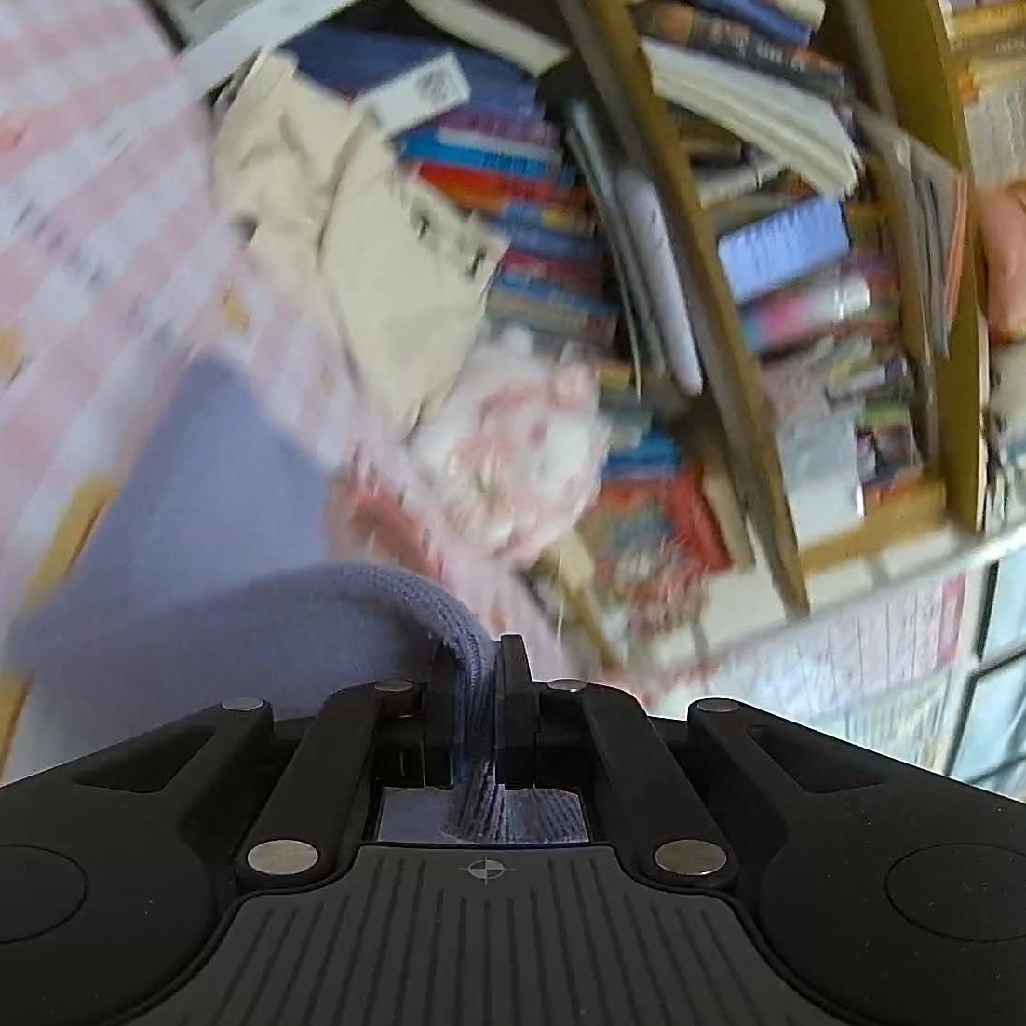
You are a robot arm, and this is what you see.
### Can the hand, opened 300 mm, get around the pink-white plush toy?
Yes.

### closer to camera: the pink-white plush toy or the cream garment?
cream garment

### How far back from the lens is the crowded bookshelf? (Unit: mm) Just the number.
635

